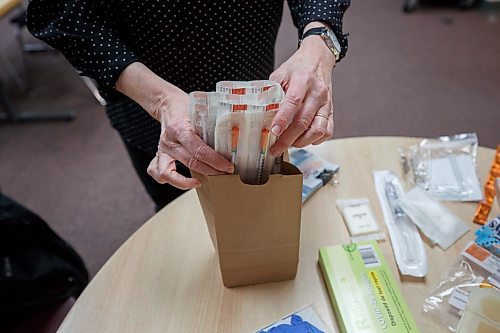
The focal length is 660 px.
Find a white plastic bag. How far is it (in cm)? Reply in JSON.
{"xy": [444, 167], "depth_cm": 116.1}
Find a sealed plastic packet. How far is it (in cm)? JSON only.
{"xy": [400, 226], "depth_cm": 106.6}
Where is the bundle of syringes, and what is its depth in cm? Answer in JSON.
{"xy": [240, 125], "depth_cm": 83.5}
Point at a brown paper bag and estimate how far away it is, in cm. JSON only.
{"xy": [254, 225], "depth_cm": 91.0}
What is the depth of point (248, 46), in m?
1.15
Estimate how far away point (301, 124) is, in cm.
88.1
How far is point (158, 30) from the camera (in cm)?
108.6
